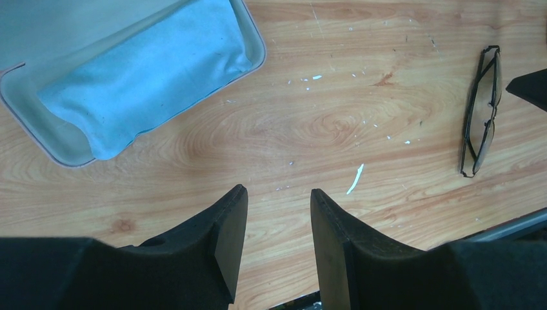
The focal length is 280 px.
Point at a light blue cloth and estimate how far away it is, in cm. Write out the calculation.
Location: (143, 82)
Opposite edges: (75, 124), (239, 27)
Apparent span = sqrt((239 - 75)**2 + (124 - 27)**2) = 191 px
Real span ~ 12.8 cm
Distance = focal length * real span / apparent span = 280 * 12.8 / 191 = 18.8 cm
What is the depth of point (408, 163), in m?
0.298
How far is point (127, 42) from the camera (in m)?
0.182
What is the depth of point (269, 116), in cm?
23.5
